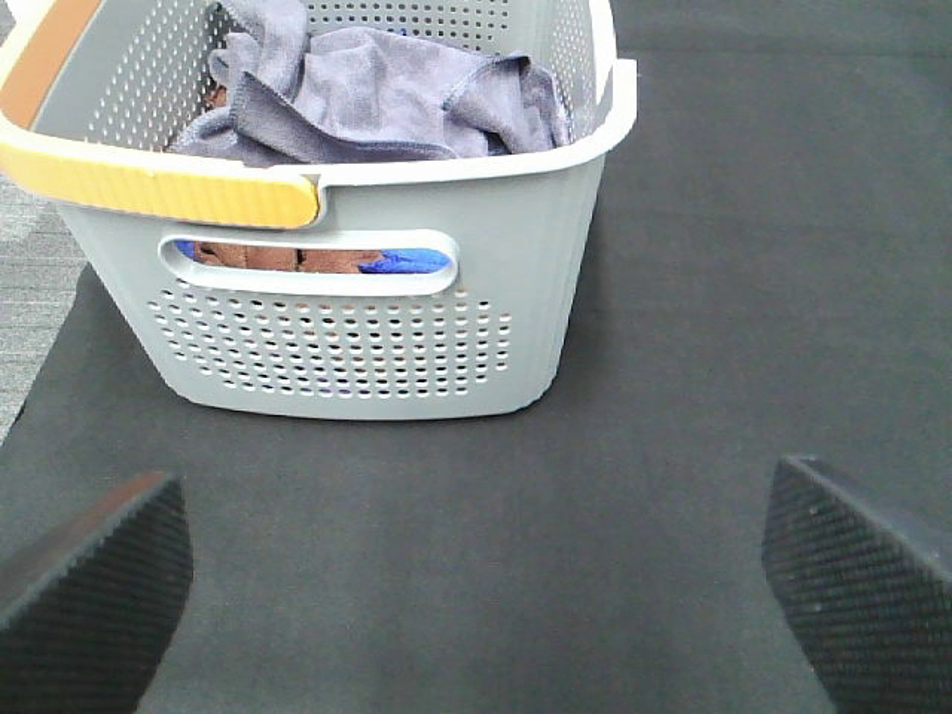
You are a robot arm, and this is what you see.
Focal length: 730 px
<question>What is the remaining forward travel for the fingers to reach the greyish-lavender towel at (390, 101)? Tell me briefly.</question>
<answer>Close to 41.9 centimeters.</answer>
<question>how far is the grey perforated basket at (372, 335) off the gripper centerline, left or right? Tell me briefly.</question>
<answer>4.4 centimeters to the left.</answer>
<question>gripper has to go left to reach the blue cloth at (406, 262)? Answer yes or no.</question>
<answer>yes</answer>
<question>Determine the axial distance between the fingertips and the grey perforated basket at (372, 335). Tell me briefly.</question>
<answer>Looks like 21.7 centimeters.</answer>
